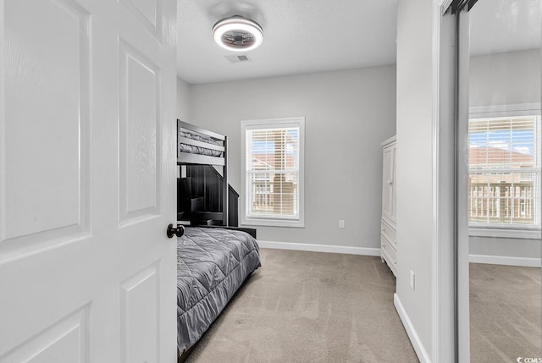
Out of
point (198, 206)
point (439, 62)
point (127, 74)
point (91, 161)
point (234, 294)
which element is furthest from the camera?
point (198, 206)

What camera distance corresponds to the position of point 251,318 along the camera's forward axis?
7.49 feet

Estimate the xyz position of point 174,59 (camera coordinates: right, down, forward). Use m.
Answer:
(-0.44, -0.55, 1.27)

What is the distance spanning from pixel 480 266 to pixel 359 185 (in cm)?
285

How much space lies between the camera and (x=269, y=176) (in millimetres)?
4570

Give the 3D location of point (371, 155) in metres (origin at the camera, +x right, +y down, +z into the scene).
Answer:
(1.47, -0.38, 4.09)

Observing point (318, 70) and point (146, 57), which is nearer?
point (146, 57)

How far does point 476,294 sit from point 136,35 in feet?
6.09

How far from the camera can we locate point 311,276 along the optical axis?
323cm

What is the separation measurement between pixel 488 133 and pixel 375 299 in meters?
1.89

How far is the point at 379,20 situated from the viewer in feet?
9.44

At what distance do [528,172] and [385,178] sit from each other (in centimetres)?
264

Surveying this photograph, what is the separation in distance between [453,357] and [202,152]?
9.19 ft

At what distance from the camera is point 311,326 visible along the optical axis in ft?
7.12

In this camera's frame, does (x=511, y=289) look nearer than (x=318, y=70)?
Yes

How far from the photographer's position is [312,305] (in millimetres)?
2520

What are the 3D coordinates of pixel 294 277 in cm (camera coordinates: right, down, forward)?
(26, 110, 318)

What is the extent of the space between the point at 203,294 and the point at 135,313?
1094 mm

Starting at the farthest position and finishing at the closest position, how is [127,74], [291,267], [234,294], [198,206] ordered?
[198,206]
[291,267]
[234,294]
[127,74]

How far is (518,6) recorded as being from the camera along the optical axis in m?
1.04

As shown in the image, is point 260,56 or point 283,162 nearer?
point 260,56

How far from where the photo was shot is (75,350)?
75 cm

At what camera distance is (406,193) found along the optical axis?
2195mm
